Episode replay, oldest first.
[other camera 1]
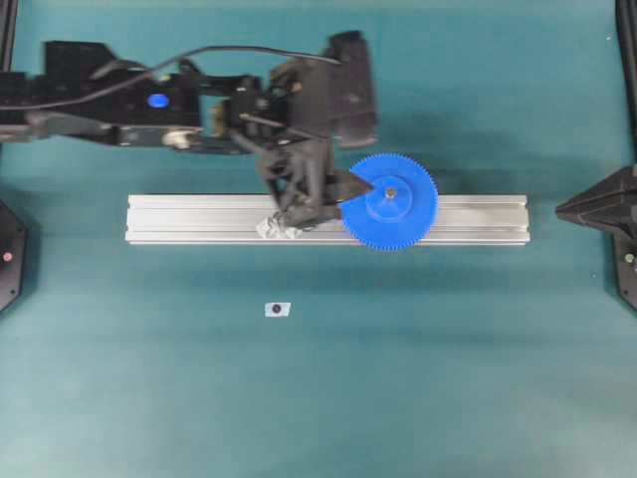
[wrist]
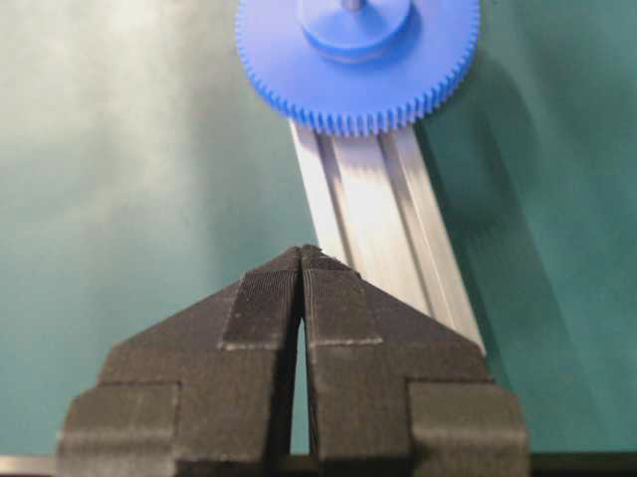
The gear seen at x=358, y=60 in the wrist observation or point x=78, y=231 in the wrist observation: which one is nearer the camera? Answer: gear seen at x=358, y=60 in the wrist observation
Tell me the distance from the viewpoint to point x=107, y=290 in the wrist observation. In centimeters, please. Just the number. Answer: 32.9
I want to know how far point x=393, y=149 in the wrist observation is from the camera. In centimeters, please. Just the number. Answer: 31.7
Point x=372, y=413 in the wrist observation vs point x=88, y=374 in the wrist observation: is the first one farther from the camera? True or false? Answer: false
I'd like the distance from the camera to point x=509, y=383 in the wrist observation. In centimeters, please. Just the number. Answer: 28.5
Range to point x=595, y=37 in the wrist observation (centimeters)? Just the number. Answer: 34.4
